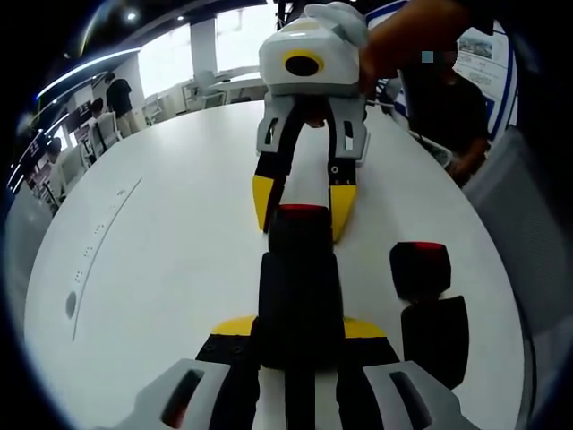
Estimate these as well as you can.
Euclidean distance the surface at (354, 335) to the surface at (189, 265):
14.4 centimeters
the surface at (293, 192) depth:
20.9 centimeters
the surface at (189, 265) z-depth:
14.9 centimeters
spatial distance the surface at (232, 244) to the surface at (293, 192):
8.9 centimeters
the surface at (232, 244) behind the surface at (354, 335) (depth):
8.3 centimeters
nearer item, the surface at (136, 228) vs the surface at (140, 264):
The surface at (140, 264)
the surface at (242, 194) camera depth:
20.7 centimeters
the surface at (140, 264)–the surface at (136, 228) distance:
6.1 centimeters
